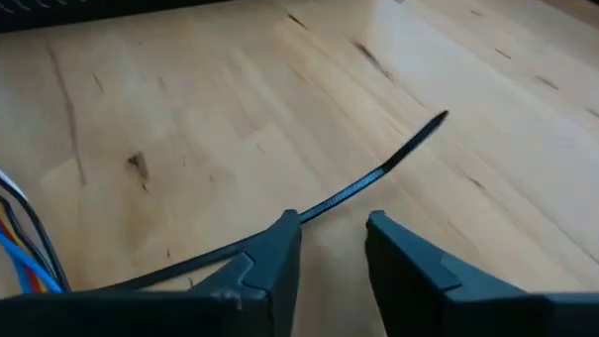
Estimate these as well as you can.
Question: camera to the point at [410, 13] distance pls
Answer in centimeters. Round it.
Answer: 15 cm

Question: I'm wondering how far the point at [536, 62] is from the point at [400, 229]. Answer in centimeters. Round it.
Answer: 9 cm

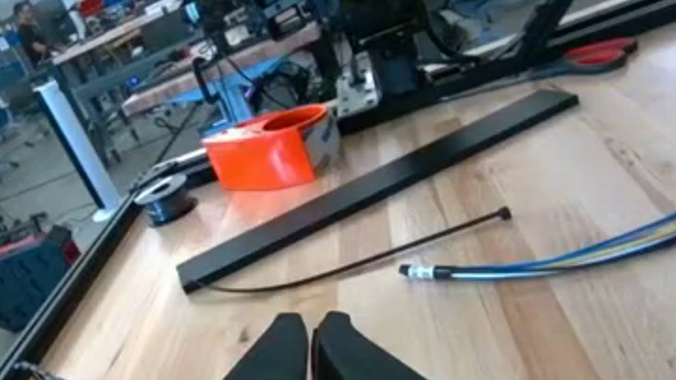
Question: camera to the point at [57, 103] distance pls
Answer in centimeters. Round it.
Answer: 325 cm

Question: I'm wondering how far the point at [442, 176] is from the point at [57, 103]. Answer in centimeters. Round it.
Answer: 321 cm

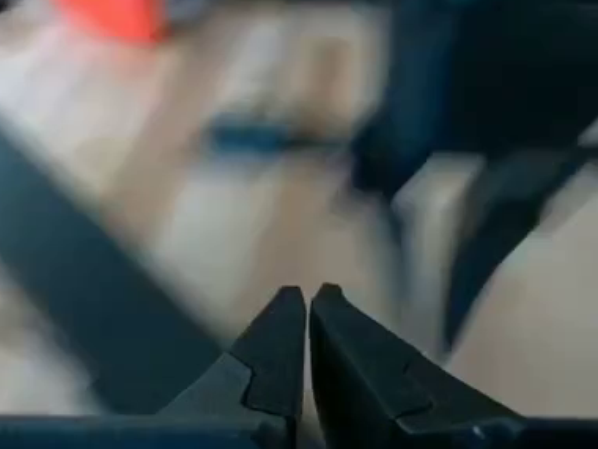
Question: camera to the point at [471, 285] distance pls
Answer in centimeters. Round it.
Answer: 20 cm

Question: I'm wondering how far the point at [137, 145] is from the point at [282, 263]. Answer in centimeters. Round it.
Answer: 13 cm

